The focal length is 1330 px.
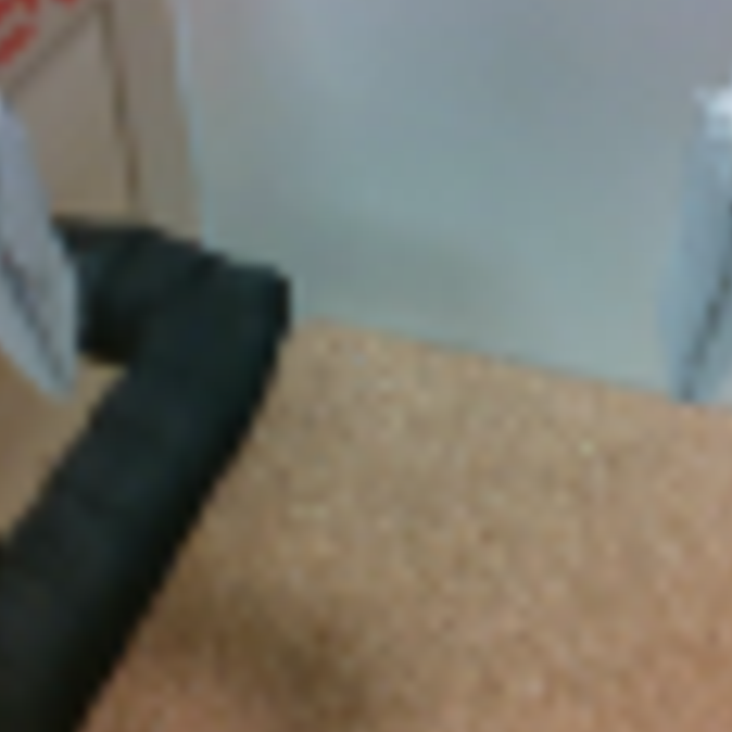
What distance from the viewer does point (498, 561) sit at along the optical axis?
0.44 m

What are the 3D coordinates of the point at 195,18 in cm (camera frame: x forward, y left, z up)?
(46.6, 5.9, 12.2)

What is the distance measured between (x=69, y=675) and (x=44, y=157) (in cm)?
15.2

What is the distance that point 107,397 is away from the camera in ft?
0.90

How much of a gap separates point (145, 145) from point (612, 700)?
216 millimetres

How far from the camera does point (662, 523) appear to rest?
45.1cm

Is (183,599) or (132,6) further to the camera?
(183,599)

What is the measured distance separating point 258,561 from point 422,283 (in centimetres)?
12.8

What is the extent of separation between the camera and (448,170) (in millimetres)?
470

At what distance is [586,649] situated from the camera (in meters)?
0.41

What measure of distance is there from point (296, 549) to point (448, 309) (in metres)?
0.12

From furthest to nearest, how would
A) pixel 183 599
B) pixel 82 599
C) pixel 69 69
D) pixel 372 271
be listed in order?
pixel 372 271 > pixel 183 599 > pixel 69 69 > pixel 82 599

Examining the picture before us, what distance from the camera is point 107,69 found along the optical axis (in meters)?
0.36

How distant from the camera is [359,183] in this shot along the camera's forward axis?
1.589 ft

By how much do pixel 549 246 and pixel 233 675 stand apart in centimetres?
18.6

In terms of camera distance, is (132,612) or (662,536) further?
(662,536)

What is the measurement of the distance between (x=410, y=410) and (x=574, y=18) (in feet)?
0.51

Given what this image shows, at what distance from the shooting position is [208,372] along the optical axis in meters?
0.28

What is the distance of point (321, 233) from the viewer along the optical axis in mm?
504

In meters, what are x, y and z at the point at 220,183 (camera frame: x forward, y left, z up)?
(0.505, 0.055, 0.070)

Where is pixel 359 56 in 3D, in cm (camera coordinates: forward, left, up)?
(45.3, 0.2, 10.6)

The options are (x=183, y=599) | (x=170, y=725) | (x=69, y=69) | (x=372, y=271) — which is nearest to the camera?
(x=69, y=69)

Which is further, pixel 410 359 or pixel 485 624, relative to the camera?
pixel 410 359
